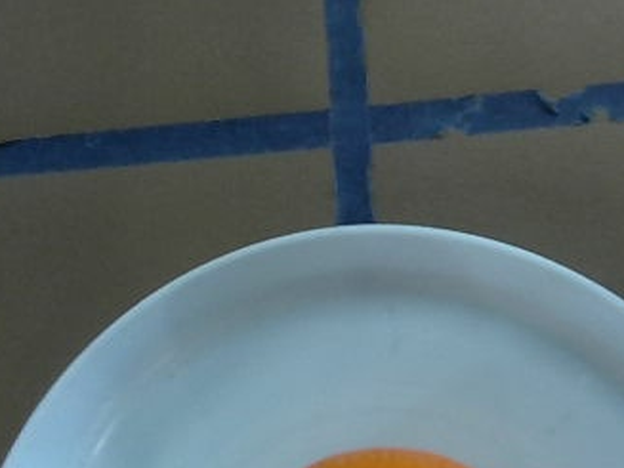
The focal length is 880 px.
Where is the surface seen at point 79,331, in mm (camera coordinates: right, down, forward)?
(-59, 24, 231)

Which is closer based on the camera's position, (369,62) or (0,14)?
(369,62)

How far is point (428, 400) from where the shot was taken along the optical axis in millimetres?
208

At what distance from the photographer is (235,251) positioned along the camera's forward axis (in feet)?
0.740

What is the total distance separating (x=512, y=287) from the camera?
19.7cm

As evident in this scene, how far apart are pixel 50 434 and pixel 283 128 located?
0.300 feet

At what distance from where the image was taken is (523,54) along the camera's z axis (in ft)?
0.707

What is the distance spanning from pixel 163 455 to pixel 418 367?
0.214 ft

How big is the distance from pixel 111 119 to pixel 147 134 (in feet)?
0.036

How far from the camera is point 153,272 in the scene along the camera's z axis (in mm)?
229

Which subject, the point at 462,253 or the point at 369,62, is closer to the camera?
the point at 462,253

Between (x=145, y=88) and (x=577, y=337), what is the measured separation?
4.97 inches

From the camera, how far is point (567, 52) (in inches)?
8.40

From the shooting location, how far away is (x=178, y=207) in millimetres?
230

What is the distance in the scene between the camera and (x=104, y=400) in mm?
216

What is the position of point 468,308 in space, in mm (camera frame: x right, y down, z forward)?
(36, 17, 204)

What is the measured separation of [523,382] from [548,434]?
0.013 m

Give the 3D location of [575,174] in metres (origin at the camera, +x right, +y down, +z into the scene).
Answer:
(0.064, -0.014, 0.210)

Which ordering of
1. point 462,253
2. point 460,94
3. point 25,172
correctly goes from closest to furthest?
point 462,253
point 460,94
point 25,172

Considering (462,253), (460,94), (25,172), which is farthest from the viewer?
(25,172)

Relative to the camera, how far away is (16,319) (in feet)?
0.771

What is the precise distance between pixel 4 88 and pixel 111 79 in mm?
30
